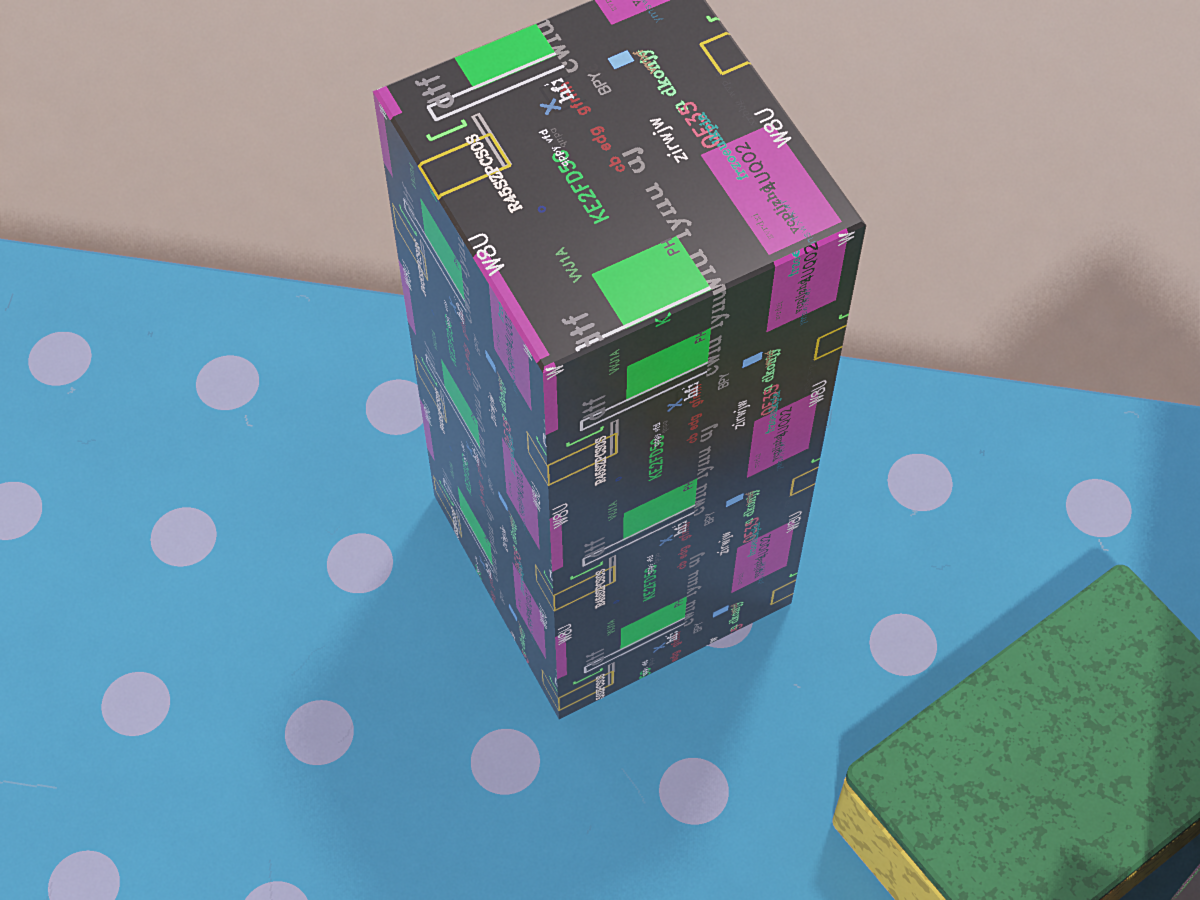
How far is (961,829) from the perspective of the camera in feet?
1.634

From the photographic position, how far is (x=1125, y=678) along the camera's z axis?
51.6cm

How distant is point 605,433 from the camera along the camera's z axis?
0.427 metres

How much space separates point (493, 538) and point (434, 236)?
0.115m

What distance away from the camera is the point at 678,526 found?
0.486m

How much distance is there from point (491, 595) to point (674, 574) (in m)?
0.075

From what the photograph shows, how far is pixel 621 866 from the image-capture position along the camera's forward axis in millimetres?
535

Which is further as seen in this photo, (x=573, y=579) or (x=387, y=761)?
(x=387, y=761)

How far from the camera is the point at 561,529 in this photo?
45.5 centimetres

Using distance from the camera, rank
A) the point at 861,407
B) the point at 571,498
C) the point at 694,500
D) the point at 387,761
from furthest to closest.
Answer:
the point at 861,407
the point at 387,761
the point at 694,500
the point at 571,498

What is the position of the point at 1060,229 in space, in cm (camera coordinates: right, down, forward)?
(23.7, -11.4, 108.1)

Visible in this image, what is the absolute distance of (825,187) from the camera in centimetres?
41.2

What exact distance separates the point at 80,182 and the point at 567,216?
84.3 centimetres

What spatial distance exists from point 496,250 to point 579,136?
3.1 centimetres

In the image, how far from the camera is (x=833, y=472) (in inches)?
23.16

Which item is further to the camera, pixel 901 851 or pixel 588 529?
pixel 901 851

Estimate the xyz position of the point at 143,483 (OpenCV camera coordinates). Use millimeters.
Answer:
(-128, 9, 587)

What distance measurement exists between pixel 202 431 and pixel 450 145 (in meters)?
0.203

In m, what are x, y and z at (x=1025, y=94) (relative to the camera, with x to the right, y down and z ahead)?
(0.201, -0.168, 0.992)

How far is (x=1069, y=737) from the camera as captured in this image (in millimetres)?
509

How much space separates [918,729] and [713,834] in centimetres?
6.4

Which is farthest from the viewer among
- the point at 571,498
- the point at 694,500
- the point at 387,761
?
the point at 387,761

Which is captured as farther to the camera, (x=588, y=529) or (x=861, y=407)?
(x=861, y=407)
